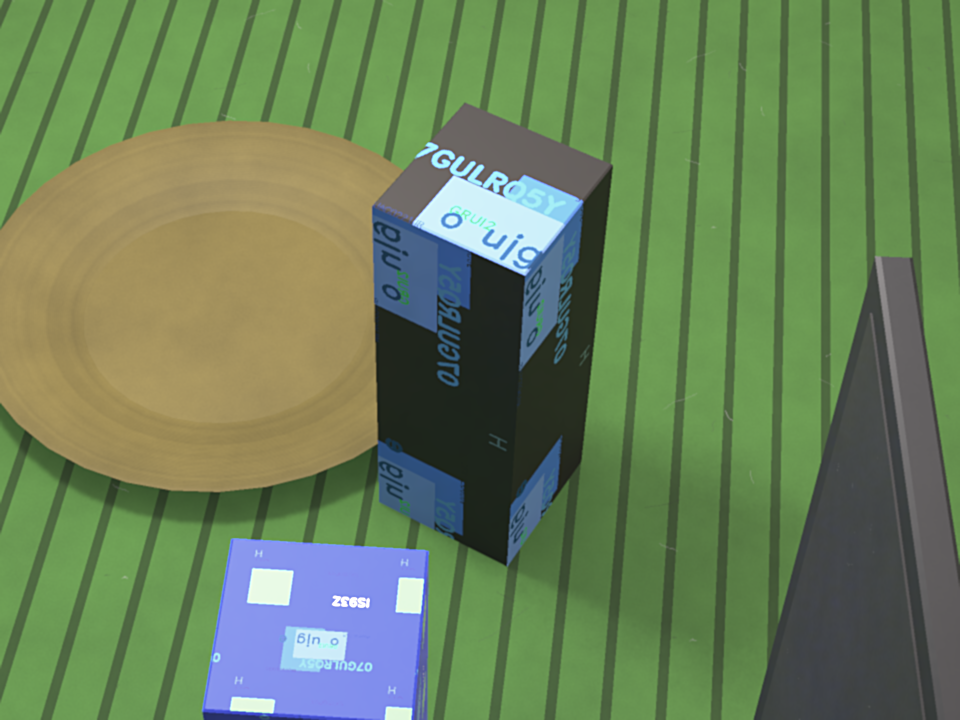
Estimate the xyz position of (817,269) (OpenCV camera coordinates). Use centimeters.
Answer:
(17.7, -4.8, 102.4)

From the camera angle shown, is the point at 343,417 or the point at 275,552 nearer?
the point at 275,552

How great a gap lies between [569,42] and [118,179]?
27.9 centimetres

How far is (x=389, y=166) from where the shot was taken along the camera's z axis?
1.037m

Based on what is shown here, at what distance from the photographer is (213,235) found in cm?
102.3

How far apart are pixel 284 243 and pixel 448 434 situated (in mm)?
215

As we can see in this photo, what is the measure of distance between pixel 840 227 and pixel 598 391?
0.582 feet

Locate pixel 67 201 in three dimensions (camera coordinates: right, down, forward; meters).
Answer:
(-0.216, -0.083, 1.020)

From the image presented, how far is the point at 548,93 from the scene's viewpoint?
1106 millimetres

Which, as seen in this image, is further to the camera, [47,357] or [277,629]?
[47,357]

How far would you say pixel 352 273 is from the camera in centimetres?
100.8

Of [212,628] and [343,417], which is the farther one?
[343,417]

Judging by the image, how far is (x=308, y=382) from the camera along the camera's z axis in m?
0.960

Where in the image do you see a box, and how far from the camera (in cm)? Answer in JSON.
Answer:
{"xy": [486, 327], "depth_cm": 78.1}

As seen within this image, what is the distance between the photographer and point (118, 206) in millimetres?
1026

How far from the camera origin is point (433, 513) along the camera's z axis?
900 mm

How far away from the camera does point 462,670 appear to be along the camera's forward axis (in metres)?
0.862

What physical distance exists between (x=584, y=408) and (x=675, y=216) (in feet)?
0.604
